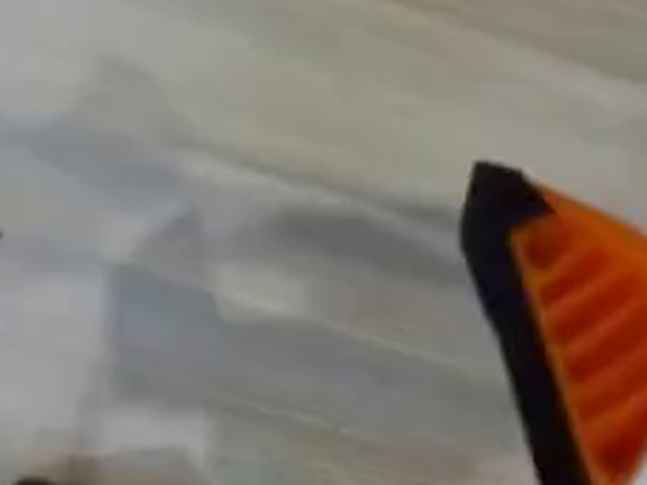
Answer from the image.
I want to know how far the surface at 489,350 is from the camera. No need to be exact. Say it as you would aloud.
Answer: nineteen inches
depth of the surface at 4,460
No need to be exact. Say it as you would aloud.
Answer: eighteen inches
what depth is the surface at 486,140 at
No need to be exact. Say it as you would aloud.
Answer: eighteen inches
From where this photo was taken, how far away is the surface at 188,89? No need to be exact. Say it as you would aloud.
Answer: eighteen inches
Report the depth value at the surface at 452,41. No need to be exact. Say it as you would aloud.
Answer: eighteen inches
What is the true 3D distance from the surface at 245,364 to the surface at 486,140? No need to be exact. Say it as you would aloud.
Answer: six inches
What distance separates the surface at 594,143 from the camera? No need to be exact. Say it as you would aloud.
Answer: nineteen inches
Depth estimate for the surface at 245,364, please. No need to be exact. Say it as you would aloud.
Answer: eighteen inches
